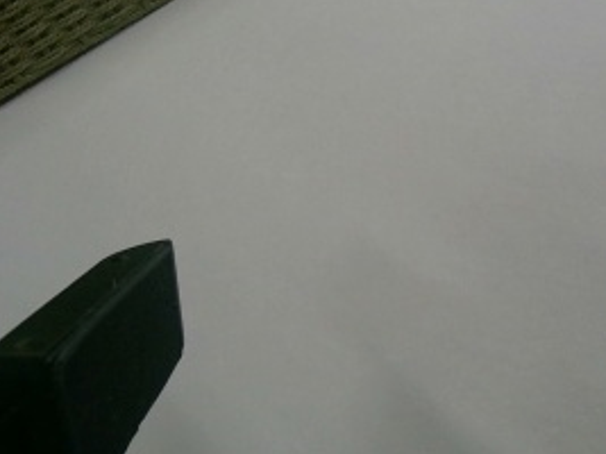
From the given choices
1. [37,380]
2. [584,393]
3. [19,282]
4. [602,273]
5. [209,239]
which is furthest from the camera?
[19,282]

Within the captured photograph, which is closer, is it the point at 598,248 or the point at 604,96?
the point at 598,248

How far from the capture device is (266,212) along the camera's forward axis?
0.848ft

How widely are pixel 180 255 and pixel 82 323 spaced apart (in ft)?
0.64

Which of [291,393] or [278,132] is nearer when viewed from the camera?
[291,393]

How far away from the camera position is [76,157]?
1.083 feet

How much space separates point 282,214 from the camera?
0.25 metres

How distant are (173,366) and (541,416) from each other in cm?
13.7

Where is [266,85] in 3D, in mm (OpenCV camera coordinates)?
(-22, -90, 319)

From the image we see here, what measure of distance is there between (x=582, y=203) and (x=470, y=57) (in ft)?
0.38

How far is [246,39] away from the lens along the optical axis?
355mm

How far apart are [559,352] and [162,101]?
11.11 inches

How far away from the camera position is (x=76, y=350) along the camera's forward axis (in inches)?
2.54

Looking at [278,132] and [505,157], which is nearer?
[505,157]

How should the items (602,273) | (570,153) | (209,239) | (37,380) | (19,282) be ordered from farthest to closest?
(19,282), (209,239), (570,153), (602,273), (37,380)

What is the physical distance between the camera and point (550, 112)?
0.24 metres

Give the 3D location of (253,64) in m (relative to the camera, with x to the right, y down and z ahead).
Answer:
(-0.032, -0.108, 0.336)

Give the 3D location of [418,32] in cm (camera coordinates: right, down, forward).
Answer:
(7.3, -12.2, 30.7)

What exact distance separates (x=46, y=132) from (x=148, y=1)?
0.448 feet

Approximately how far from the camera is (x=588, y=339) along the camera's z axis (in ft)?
0.57

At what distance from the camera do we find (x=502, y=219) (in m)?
0.21

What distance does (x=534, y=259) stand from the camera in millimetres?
199
